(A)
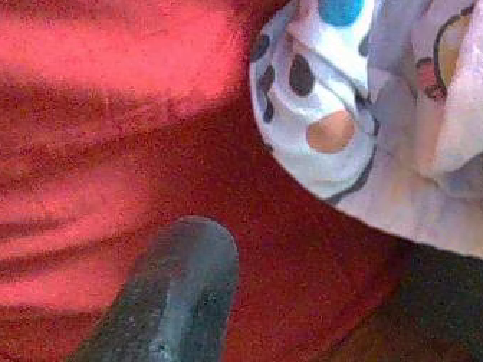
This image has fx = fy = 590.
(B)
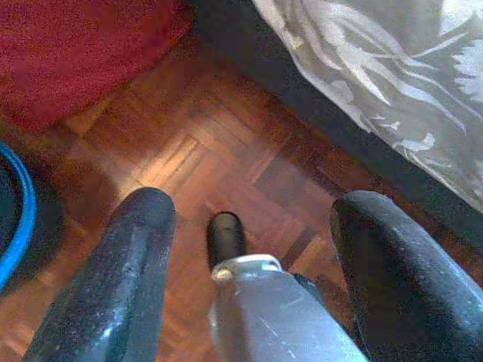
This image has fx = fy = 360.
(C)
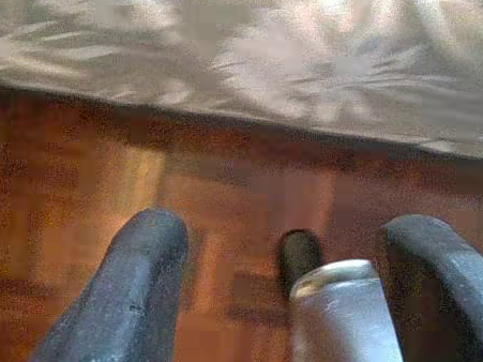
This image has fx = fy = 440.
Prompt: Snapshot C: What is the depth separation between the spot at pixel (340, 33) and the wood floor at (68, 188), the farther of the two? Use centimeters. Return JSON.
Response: {"value_cm": 41.3}

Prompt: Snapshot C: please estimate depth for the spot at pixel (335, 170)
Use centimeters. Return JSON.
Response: {"value_cm": 66.3}

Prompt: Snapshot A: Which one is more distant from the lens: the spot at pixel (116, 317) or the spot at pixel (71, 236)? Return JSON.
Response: {"value": "spot at pixel (71, 236)"}

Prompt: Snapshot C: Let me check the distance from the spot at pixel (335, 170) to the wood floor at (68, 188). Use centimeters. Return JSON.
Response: {"value_cm": 42.3}

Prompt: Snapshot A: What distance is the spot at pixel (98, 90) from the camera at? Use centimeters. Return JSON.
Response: {"value_cm": 24.9}

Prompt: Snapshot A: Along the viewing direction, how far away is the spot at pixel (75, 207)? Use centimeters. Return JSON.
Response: {"value_cm": 30.3}

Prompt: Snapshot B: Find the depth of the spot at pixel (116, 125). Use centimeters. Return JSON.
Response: {"value_cm": 63.2}

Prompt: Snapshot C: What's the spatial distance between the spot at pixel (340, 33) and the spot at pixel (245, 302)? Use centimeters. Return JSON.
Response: {"value_cm": 47.3}

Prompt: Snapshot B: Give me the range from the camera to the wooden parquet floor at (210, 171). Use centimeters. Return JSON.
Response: {"value_cm": 64.4}

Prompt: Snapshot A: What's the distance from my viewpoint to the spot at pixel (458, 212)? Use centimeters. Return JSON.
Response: {"value_cm": 34.1}

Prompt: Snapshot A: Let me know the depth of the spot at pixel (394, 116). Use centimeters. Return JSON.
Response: {"value_cm": 31.5}

